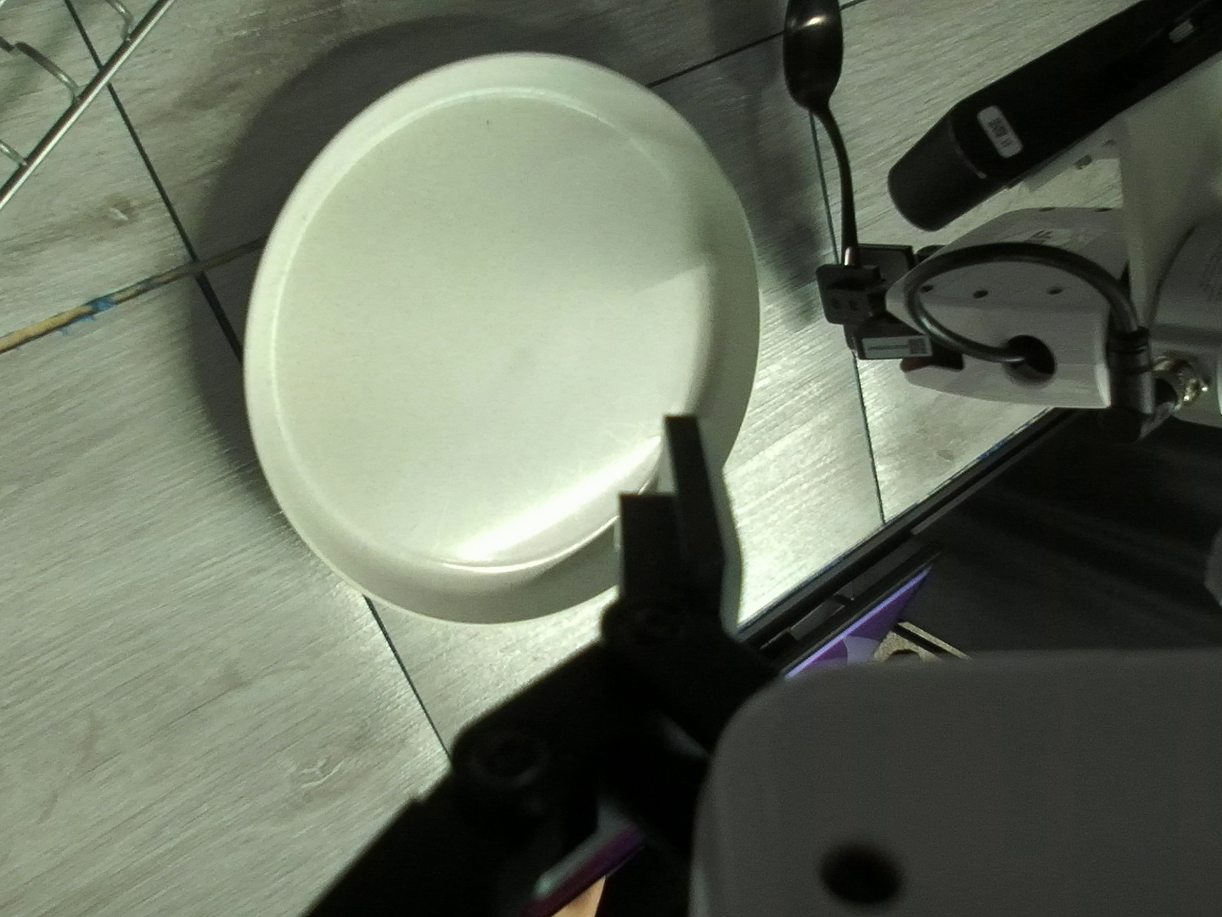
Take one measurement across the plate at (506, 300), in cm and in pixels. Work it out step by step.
Real size ≈ 25.1 cm
Edge pixels: (311, 547), (683, 120)
Size in the image = sqrt((683 - 311)^2 + (547 - 120)^2) = 566 px
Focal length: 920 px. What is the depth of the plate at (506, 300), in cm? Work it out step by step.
Distance = focal length * real size / size in the image = 920 * 25.1 / 566 = 40.8 cm
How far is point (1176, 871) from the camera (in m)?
0.064
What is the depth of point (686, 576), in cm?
11.0
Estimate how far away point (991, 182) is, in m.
0.294
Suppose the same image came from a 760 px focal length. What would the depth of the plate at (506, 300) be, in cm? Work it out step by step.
Distance = focal length * real size / size in the image = 760 * 25.1 / 566 = 33.7 cm
